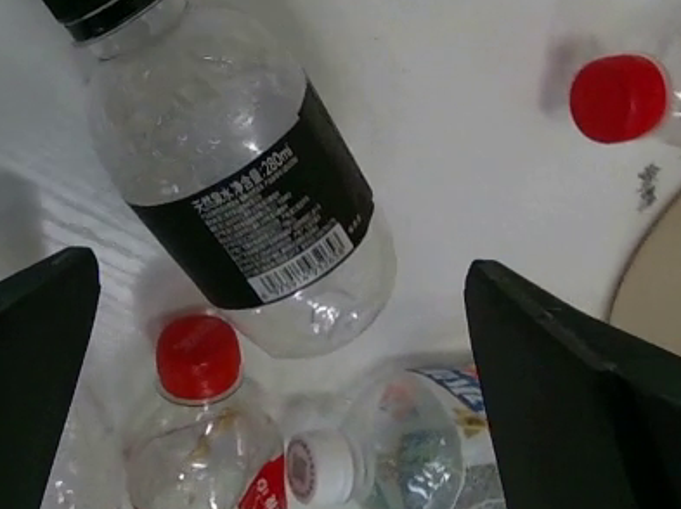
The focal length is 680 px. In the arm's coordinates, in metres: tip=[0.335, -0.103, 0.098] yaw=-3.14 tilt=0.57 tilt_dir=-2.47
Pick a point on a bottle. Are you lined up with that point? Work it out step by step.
Bottle: pixel (219, 141)
Going straight down, the gripper lands at: (233, 208)
Gap right in the image ≈ 0.000 m
Gap up in the image ≈ 0.016 m
Image right, in the arm's axes = (cos(yaw), sin(yaw)) = (cos(-3.14), sin(-3.14)) = (-1.000, -0.002)
Image up, in the arm's axes = (-sin(yaw), cos(yaw)) = (0.002, -1.000)
Move = gap right · image right + gap up · image up = 0.000 · (-1.000, -0.002) + 0.016 · (0.002, -1.000) = (0.000, -0.016) m
Target = tip + move = (0.335, -0.103) + (0.000, -0.016) = (0.335, -0.119) m
Distance to move = √(0.000² + (-0.016)²) = 0.016 m
Lined up (within 0.02 m)? 0.016 < 0.02, so yes
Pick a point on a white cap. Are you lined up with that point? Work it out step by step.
White cap: pixel (317, 454)
Going straight down, the gripper lands at: (233, 208)
Gap right in the image ≈ 0.040 m
Gap up in the image ≈ -0.146 m
Image right, in the arm's axes = (cos(yaw), sin(yaw)) = (cos(-3.14), sin(-3.14)) = (-1.000, -0.002)
Image up, in the arm's axes = (-sin(yaw), cos(yaw)) = (0.002, -1.000)
Move = gap right · image right + gap up · image up = 0.040 · (-1.000, -0.002) + (-0.146) · (0.002, -1.000) = (-0.040, 0.146) m
Target = tip + move = (0.335, -0.103) + (-0.040, 0.146) = (0.295, 0.043) m
Distance to move = √((-0.040)² + 0.146²) = 0.151 m
Lined up (within 0.02 m)? 0.151 ≥ 0.02, so no
